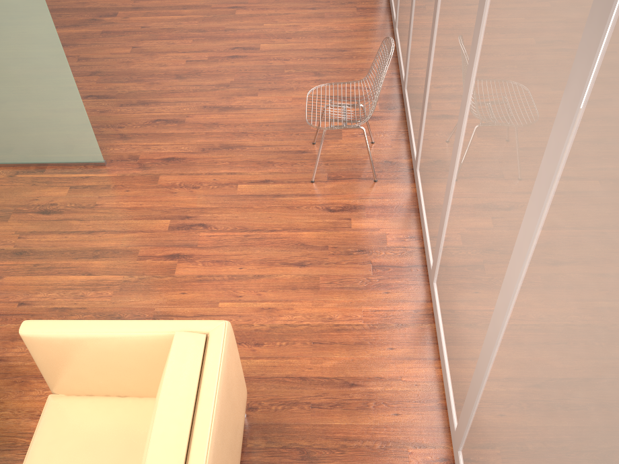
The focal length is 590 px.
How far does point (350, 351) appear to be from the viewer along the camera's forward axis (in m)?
3.20

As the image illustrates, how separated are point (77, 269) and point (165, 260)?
550 mm

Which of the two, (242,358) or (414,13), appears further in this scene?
(414,13)

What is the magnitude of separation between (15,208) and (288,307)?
2.14 meters

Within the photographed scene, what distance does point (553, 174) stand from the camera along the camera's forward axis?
1.53 m

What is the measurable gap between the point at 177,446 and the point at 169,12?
5.29 metres

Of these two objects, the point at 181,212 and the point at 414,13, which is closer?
the point at 181,212

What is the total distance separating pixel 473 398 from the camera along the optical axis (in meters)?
2.36

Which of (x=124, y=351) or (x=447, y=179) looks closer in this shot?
(x=124, y=351)

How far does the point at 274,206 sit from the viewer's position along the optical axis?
13.4 feet

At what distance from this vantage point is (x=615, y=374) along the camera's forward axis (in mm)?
1176

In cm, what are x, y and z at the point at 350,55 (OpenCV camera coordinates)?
(37, -158, 549)

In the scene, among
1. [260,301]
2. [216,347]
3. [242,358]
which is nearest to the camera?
[216,347]

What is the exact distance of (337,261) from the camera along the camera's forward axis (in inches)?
145

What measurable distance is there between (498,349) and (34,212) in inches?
131

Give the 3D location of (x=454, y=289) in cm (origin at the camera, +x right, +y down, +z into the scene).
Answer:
(69, 27, 280)

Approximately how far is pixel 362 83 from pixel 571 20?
148 inches

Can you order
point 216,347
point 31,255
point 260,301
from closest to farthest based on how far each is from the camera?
point 216,347, point 260,301, point 31,255

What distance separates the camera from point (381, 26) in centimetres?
586

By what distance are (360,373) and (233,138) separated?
2298mm

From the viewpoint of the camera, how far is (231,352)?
241cm

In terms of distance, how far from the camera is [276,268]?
3.66 m

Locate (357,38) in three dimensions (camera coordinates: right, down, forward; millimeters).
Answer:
(448, -1789, 5709)
